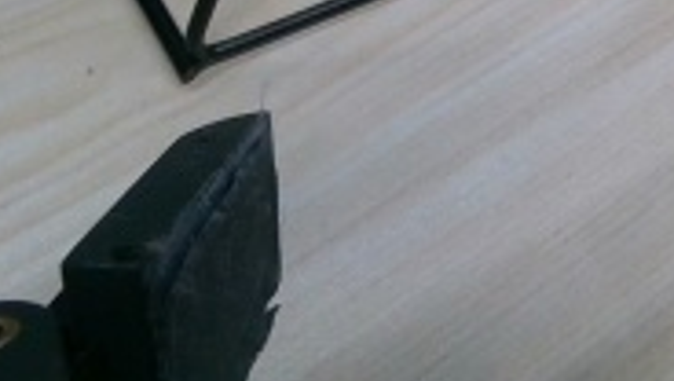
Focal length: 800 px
What depth does the camera see point (379, 42) at?
About 6.4 in.
What depth does the camera see point (31, 228) at?
About 5.7 in.
What depth does the camera see point (445, 368) at?
About 5.1 in.
What depth does the camera see point (338, 155) at?
About 5.9 in.
What depth does the camera see point (401, 56) at?
About 6.3 in.
What depth does the camera see point (536, 166) at?
About 5.8 in.
Estimate how far from the lens point (305, 20) is.
About 6.5 in.
